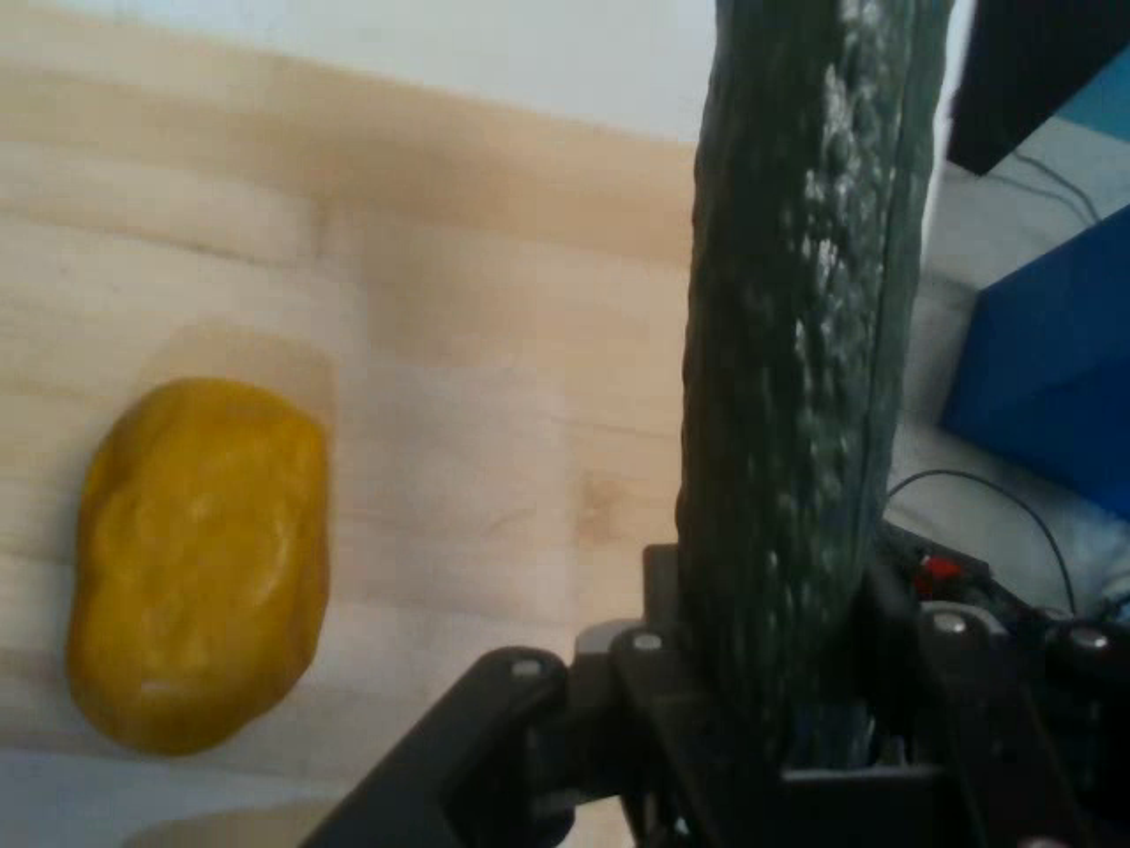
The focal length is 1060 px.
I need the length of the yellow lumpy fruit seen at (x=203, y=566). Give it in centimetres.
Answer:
about 9.4 centimetres
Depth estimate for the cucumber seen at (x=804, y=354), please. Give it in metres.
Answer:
about 0.139 metres
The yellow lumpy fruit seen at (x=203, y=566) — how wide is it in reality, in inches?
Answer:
about 2.4 inches
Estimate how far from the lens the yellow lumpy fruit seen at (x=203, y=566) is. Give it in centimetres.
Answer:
about 25.6 centimetres
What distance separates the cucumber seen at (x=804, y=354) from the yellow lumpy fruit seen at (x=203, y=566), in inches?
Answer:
about 6.8 inches
